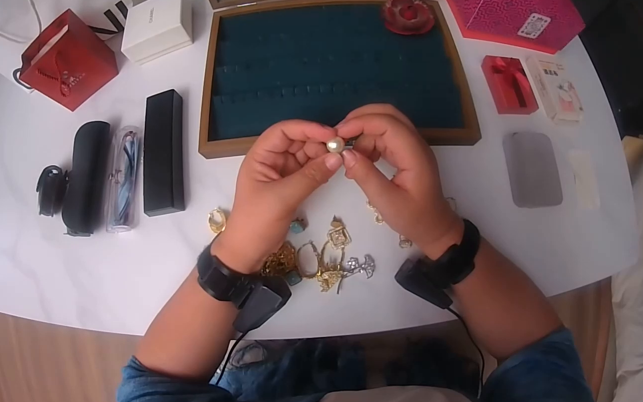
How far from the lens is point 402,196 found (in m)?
0.26

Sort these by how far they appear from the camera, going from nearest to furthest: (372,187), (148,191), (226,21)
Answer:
(372,187), (148,191), (226,21)

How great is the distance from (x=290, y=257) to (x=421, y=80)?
0.927ft

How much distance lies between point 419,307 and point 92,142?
1.678 ft

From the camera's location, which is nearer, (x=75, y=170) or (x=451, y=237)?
(x=451, y=237)

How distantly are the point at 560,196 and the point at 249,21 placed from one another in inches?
20.11

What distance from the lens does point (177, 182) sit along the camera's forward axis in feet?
1.21

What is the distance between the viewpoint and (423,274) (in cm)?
30.9

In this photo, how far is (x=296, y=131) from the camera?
0.26 metres

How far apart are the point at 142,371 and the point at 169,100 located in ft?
1.14

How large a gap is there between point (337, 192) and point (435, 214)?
0.14 m

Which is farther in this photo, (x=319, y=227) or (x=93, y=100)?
(x=93, y=100)

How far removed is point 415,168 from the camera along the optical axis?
25.1cm

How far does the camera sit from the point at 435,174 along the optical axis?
0.26 m

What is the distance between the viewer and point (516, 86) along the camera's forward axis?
35.9cm

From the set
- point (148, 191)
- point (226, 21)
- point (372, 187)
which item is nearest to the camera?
point (372, 187)

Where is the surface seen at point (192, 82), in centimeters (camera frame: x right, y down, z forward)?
(-19.2, -18.2, 41.1)

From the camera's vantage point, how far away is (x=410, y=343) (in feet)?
1.38

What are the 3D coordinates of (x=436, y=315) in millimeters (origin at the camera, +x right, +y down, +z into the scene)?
(148, 143, 351)

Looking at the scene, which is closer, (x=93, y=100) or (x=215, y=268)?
(x=215, y=268)

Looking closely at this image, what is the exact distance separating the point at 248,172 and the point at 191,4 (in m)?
0.40

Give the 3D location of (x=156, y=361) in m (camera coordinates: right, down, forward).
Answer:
(-0.180, 0.175, 0.267)

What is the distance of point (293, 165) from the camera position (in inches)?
11.71
